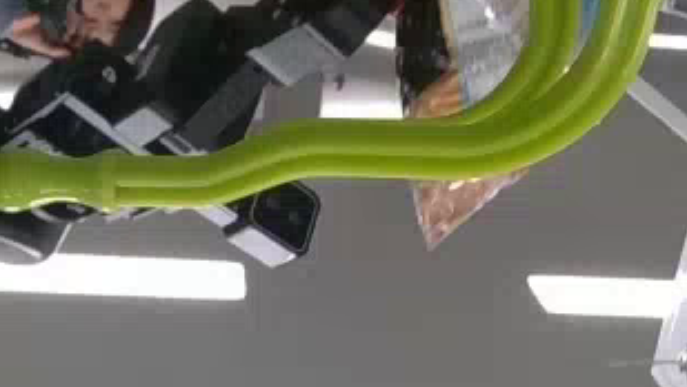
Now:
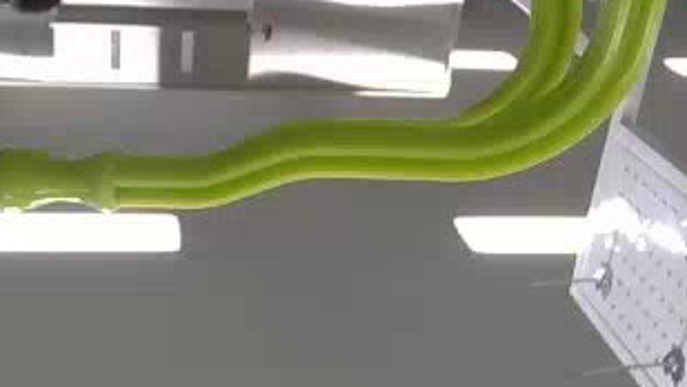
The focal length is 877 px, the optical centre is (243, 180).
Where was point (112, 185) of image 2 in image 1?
moved
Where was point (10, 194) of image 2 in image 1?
moved
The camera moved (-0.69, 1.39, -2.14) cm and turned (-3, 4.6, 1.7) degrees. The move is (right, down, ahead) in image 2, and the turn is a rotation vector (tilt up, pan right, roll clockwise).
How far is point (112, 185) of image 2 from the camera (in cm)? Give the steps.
Same point in image 1: it moved, so can't triangulate
Depth by eye ≈ 16.3 cm
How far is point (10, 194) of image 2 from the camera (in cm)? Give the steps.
Same point in image 1: it moved, so can't triangulate
Depth by eye ≈ 16.0 cm
